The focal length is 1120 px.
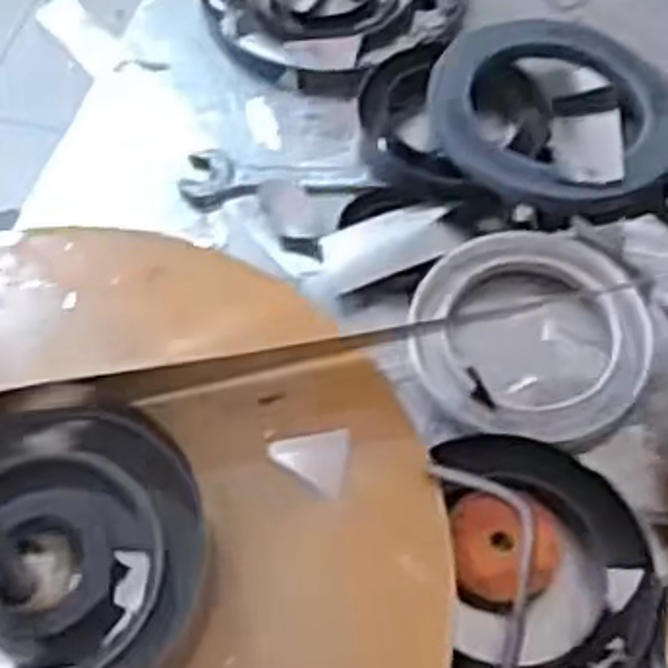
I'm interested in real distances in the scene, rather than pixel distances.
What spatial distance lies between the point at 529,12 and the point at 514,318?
0.795 feet

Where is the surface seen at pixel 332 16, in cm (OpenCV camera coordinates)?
(-0.2, -22.6, 78.9)

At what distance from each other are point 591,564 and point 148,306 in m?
0.268

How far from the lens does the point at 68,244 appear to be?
61.2 centimetres

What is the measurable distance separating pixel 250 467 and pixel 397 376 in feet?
0.396

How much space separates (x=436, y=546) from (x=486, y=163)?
0.813 feet

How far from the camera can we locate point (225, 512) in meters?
0.539

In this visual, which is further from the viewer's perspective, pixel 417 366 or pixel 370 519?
pixel 417 366

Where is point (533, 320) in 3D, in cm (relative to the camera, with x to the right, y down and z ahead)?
(11.6, -0.8, 66.0)

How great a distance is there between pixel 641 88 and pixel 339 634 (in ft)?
1.326

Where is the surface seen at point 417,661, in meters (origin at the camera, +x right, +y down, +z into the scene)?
(0.037, 0.145, 0.506)

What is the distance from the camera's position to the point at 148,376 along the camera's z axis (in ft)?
1.840

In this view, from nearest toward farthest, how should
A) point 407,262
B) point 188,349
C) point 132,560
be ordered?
1. point 132,560
2. point 188,349
3. point 407,262

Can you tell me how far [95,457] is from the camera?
0.551 m

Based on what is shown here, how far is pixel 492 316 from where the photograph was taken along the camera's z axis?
2.186 ft

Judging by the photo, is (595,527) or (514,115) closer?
(595,527)

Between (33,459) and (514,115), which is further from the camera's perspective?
(514,115)

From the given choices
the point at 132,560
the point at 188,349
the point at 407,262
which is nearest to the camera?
the point at 132,560

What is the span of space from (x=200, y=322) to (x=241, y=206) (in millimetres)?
122

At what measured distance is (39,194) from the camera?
2.347 ft

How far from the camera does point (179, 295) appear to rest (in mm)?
616

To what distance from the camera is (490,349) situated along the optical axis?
25.64 inches

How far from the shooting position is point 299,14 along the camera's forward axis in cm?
78.8
